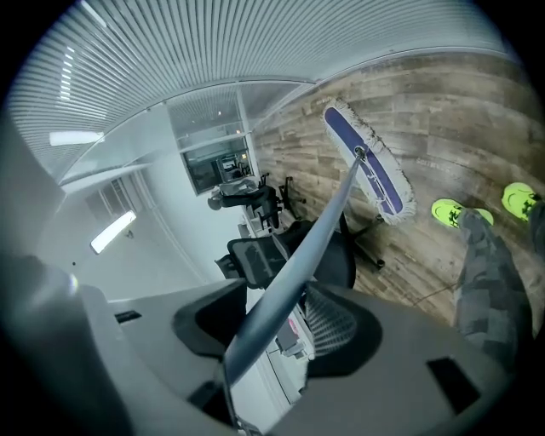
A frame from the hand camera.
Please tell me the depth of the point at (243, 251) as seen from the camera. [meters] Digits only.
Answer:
1.050
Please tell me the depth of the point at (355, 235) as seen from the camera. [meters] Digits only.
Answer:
0.976
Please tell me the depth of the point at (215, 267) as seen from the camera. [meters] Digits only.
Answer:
4.307
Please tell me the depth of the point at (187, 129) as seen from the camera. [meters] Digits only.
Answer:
1.318
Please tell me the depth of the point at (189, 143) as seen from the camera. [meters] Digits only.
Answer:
2.337
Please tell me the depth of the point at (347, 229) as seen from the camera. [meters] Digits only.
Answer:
1.069
